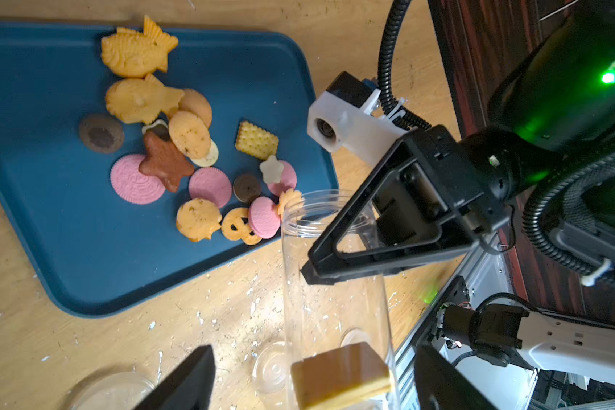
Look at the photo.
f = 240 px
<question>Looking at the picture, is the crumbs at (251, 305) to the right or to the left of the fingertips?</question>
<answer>Left.</answer>
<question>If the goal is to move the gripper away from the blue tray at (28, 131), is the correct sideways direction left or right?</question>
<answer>Right.</answer>
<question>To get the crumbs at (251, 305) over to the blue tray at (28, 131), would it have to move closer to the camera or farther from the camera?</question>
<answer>Closer.</answer>
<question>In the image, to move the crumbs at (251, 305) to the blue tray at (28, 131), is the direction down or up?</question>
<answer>Up.</answer>
